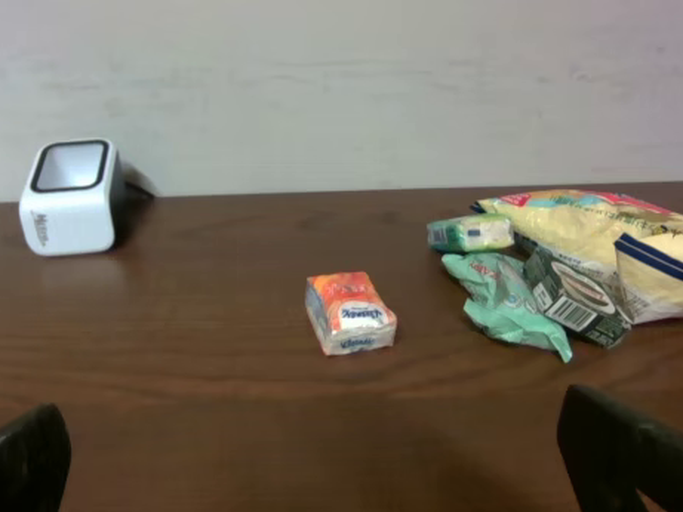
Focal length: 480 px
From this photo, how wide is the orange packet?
2.6 inches

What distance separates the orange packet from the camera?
13.9 inches

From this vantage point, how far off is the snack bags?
15.4 inches

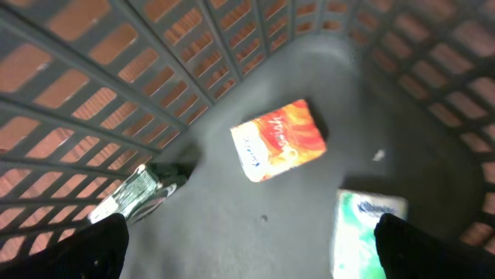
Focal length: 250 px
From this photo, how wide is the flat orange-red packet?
2.1 inches

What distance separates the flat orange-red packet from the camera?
8.7 inches

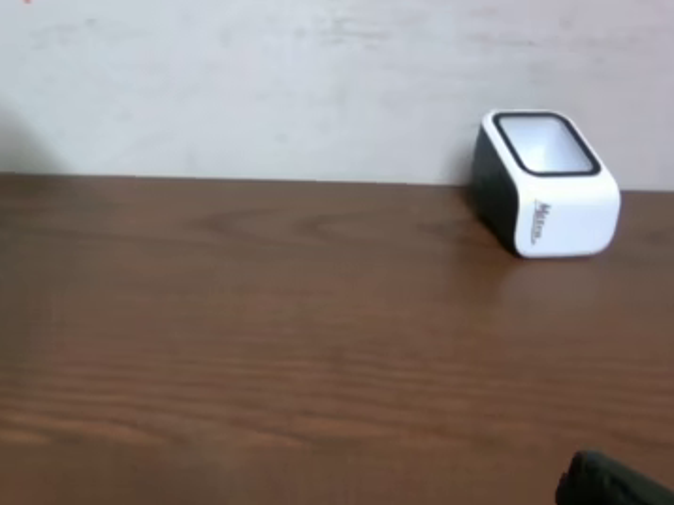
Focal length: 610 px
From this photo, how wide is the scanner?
4.9 inches

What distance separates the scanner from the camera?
18.3 inches

